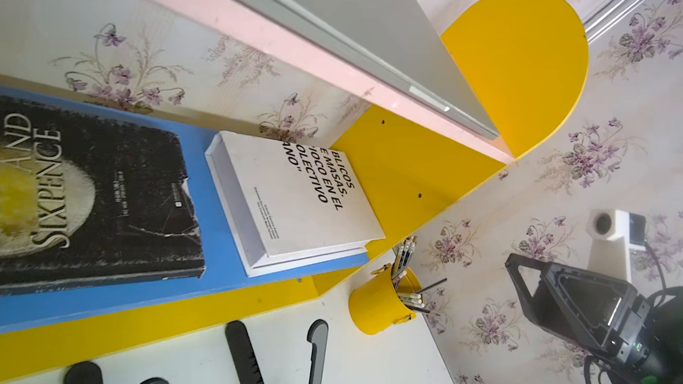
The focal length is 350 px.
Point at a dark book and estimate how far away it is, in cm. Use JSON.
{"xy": [44, 197], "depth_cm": 26.1}
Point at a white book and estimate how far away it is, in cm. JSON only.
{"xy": [297, 208], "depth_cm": 42.2}
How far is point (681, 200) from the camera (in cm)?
67.1
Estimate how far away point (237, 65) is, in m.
0.444
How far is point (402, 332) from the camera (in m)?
0.759
